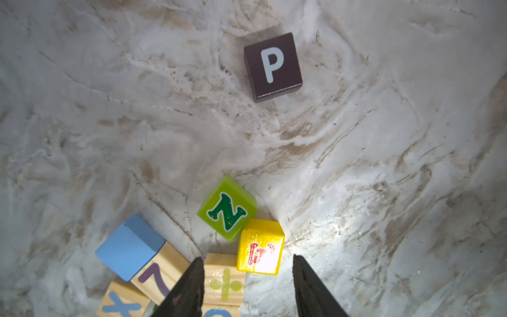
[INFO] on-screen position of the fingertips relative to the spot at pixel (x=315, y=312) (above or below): above
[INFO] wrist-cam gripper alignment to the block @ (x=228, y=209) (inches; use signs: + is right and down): (-0.6, -0.5)
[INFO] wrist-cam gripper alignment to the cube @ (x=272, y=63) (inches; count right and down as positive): (0.5, -3.6)
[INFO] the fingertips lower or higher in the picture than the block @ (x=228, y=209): lower
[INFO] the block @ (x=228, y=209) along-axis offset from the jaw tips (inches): 1.1
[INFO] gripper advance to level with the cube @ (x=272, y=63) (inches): 2.2
